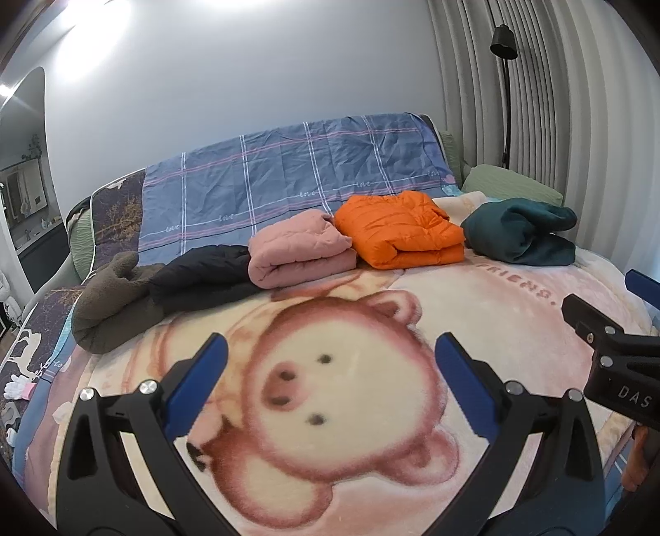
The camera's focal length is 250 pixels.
the blue plaid cover @ (214, 194) or the pink cloth @ (301, 248) farther away	blue plaid cover
the pink cloth @ (301, 248) est. width (cm)	18.8
distance from the dark green garment @ (514, 229) to the orange puffer jacket @ (404, 229) (cm)	22.6
